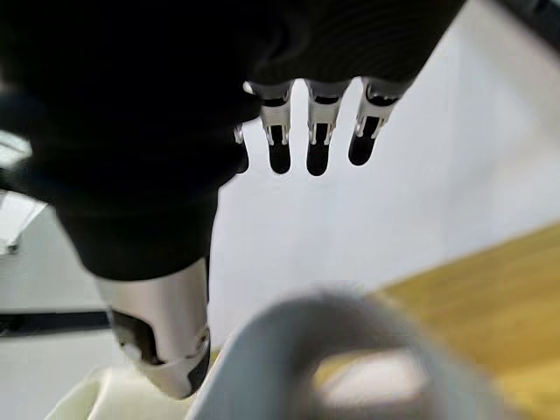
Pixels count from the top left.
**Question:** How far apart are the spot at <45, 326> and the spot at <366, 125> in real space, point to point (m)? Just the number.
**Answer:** 0.290

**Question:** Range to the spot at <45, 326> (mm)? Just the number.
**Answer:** 230

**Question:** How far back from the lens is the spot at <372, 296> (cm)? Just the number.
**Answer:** 25.3

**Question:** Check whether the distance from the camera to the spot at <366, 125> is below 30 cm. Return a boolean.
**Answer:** true

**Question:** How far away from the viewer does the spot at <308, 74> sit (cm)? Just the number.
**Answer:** 6.9

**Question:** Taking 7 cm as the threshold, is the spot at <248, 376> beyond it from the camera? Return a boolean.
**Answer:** true

